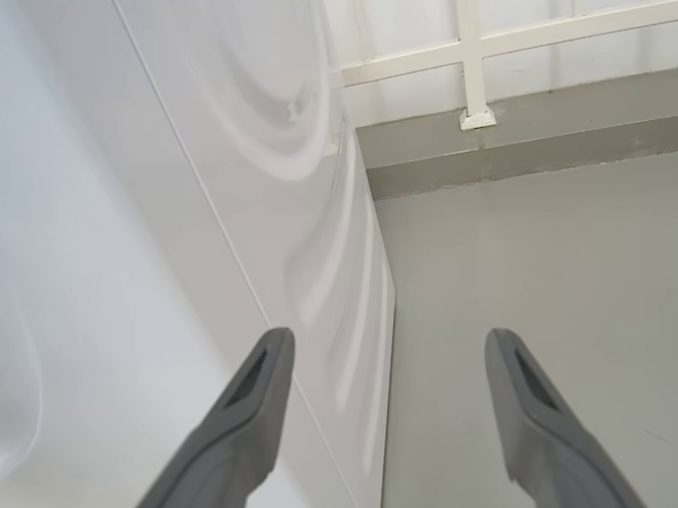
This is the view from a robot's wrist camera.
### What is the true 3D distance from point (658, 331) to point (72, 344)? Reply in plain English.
That's roughly 62.7 cm.

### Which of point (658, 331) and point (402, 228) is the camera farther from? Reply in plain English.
I'd go with point (402, 228).

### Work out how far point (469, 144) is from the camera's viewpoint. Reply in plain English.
It's about 101.4 cm away.

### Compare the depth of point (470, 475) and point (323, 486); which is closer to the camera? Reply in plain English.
Point (323, 486) is nearer the lens.

